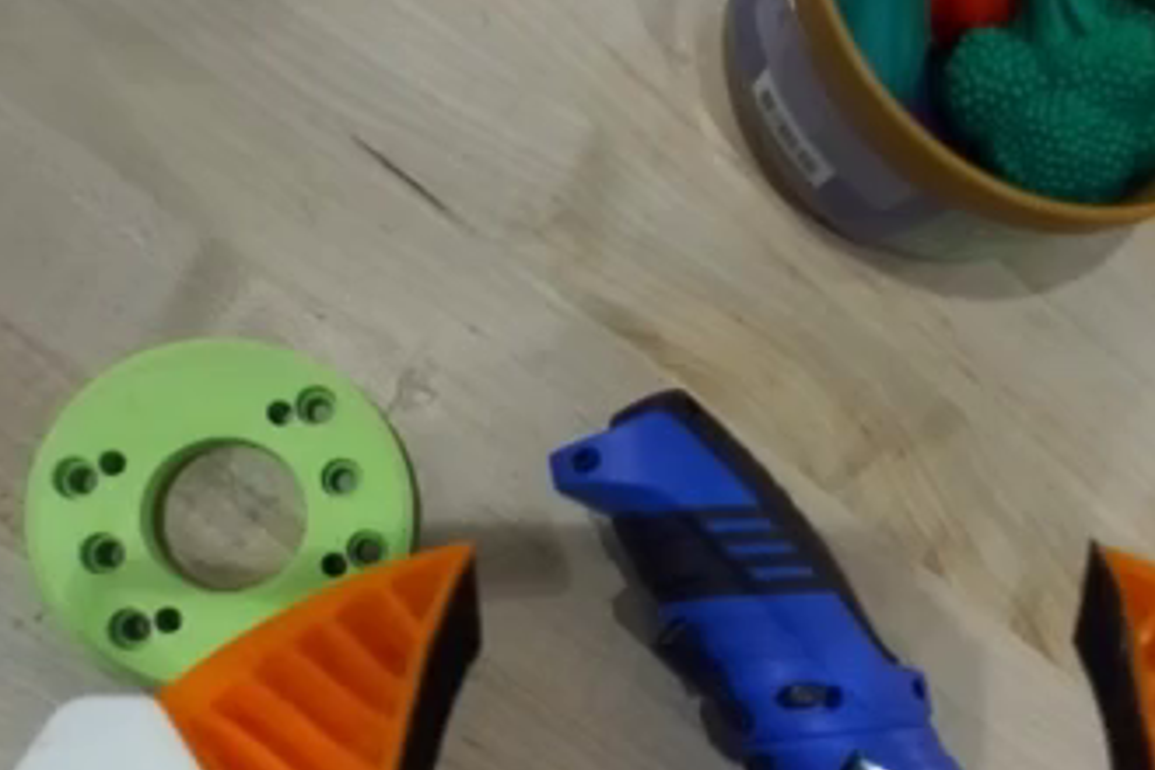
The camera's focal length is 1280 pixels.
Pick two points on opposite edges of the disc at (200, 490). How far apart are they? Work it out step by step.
Physical size ≈ 8.5 cm
Endpoints: (37, 578), (368, 402)
Apparent size = √((368 - 37)² + (578 - 402)²) = 375 px
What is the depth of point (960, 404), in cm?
37.7
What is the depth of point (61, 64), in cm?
31.9
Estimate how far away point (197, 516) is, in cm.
32.2
